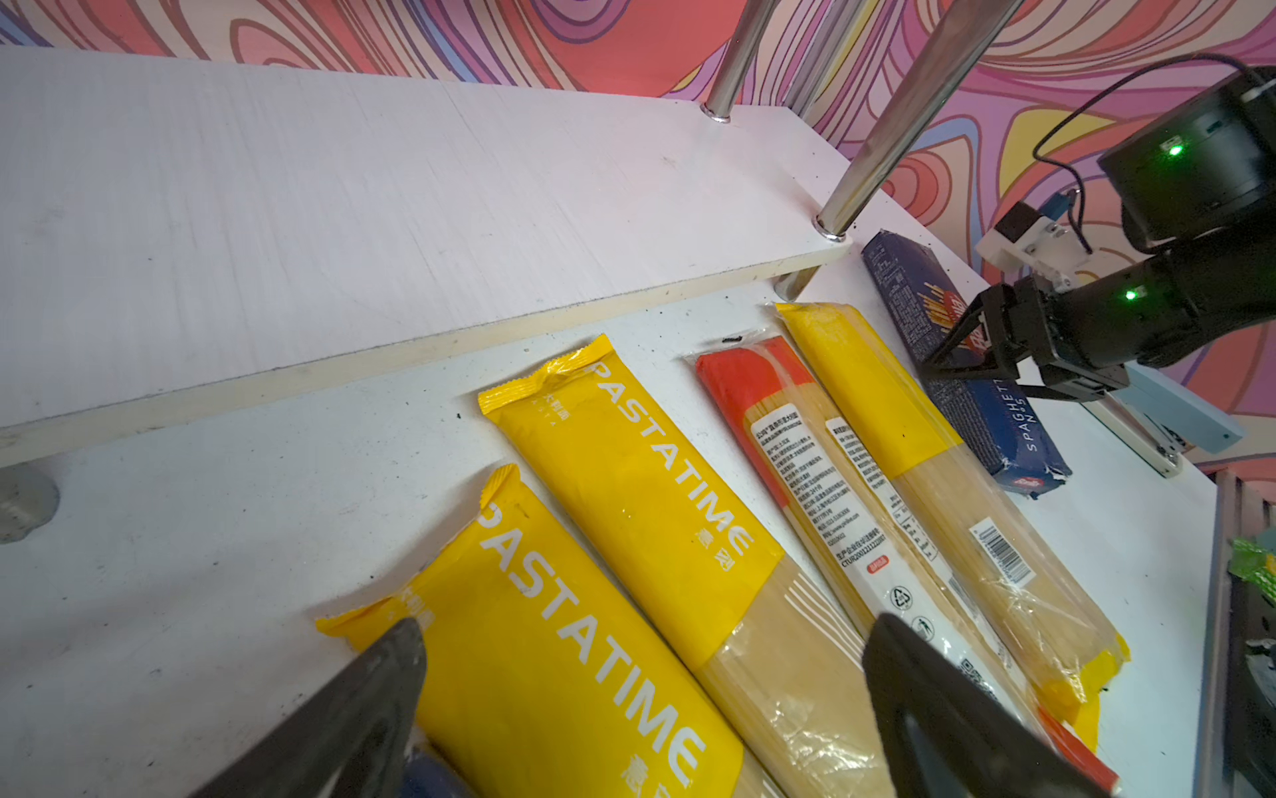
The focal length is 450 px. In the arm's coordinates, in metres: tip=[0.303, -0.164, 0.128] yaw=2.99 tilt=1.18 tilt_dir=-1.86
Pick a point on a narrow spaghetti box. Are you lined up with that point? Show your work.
Narrow spaghetti box: pixel (985, 408)
Going straight down, the gripper lands at: (558, 707)
Gap right in the picture ≈ 0.318 m
Gap up in the picture ≈ 0.192 m
Picture right, in the arm's axes = (cos(yaw), sin(yaw)) = (cos(2.99), sin(2.99)) = (-0.989, 0.151)
Picture up, in the arm's axes = (-sin(yaw), cos(yaw)) = (-0.151, -0.989)
Move = gap right * picture right + gap up * picture up = 0.318 * (-0.989, 0.151) + 0.192 * (-0.151, -0.989) = (-0.343, -0.142) m
Goal = tip + move = (0.303, -0.164) + (-0.343, -0.142) = (-0.040, -0.306) m
Distance to move = sqrt((-0.343)^2 + (-0.142)^2) = 0.371 m
Lined up (within 0.02 m)? 0.371 >= 0.02, so no
